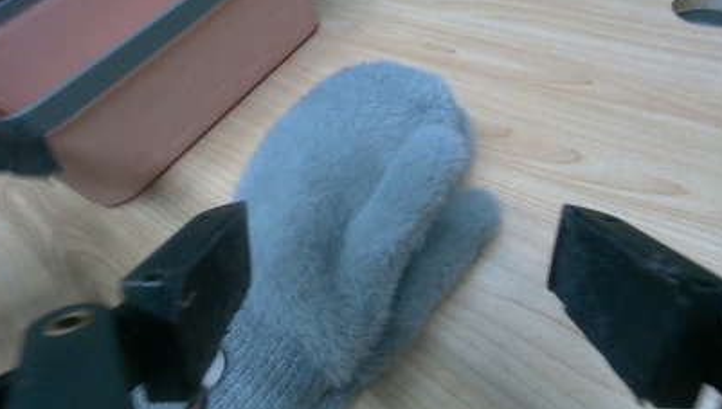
the mittens @ (359, 199) observed depth (inches): 7.4
farther of the point at (596, 110) and the point at (694, 366): point at (596, 110)
the point at (715, 98) camera range (inches): 8.9
the point at (207, 137) z distance from camera (inches): 12.0
